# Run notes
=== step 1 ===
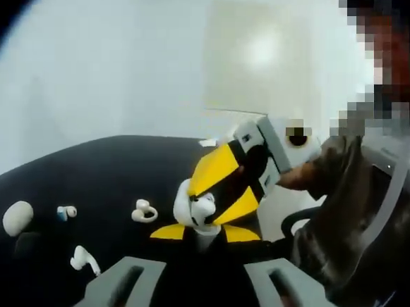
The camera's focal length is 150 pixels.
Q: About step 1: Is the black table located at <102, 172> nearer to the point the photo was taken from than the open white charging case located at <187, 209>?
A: no
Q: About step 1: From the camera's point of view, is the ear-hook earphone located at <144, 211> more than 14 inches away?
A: no
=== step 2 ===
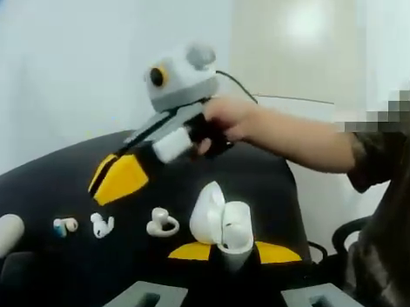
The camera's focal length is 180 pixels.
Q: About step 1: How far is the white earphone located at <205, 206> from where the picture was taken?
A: 3.4 inches, roughly.
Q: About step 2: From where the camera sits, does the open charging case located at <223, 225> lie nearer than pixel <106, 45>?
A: yes
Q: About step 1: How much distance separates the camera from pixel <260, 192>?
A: Estimated at 5.2 inches.
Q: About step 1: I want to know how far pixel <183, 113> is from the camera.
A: Maybe 30.0 inches.
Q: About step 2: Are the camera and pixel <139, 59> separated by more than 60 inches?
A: no
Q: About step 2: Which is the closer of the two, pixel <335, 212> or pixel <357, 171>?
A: Pixel <357, 171>, by the look of it.
